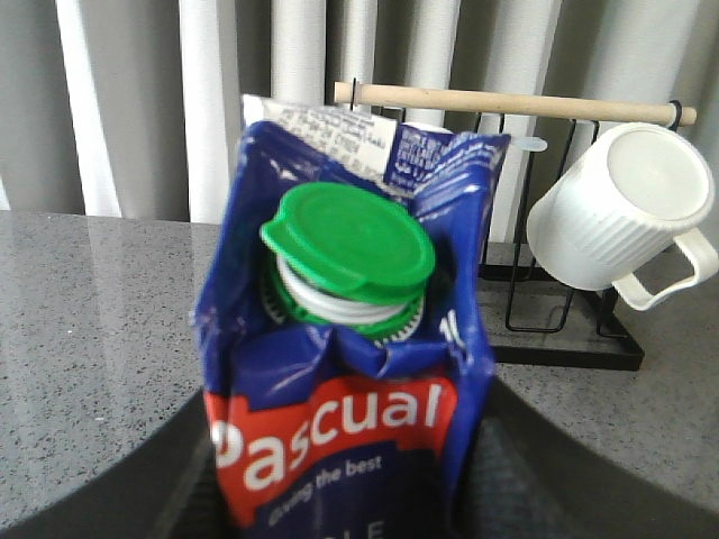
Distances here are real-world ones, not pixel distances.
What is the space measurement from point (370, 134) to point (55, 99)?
0.549 m

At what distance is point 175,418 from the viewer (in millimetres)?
85

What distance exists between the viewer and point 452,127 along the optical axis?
496 mm

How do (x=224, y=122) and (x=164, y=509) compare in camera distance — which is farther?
(x=224, y=122)

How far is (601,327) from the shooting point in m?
0.435

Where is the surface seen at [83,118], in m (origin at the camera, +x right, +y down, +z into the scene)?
(-0.256, -0.117, 0.514)

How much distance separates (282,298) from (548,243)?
1.088ft

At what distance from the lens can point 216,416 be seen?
2.96 inches

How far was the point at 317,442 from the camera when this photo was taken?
83 mm

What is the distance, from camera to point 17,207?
55.8 cm

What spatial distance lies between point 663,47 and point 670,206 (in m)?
0.244

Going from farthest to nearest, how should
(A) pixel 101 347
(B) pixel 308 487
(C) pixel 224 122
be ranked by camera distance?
(C) pixel 224 122 → (A) pixel 101 347 → (B) pixel 308 487

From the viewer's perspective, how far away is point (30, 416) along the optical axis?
0.317m

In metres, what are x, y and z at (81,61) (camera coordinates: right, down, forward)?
(-0.243, -0.160, 0.486)

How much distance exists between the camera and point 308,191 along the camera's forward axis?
9.0 cm

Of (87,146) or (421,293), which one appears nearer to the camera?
(421,293)

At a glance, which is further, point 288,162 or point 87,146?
point 87,146

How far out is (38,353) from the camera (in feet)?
1.206

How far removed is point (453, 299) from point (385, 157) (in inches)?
1.21

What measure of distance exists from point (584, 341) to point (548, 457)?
14.74 inches

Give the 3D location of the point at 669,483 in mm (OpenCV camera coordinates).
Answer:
(171, 132, 306)

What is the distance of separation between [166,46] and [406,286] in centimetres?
51.3

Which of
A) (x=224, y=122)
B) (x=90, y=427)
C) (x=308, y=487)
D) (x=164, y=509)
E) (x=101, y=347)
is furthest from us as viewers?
(x=224, y=122)
